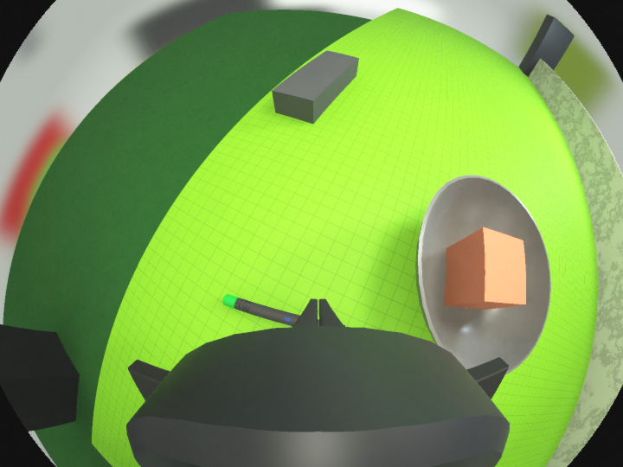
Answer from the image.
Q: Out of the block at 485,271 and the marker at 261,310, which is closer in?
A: the block
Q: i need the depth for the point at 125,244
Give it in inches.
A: 39.7 inches
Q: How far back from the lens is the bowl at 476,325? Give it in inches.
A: 6.5 inches
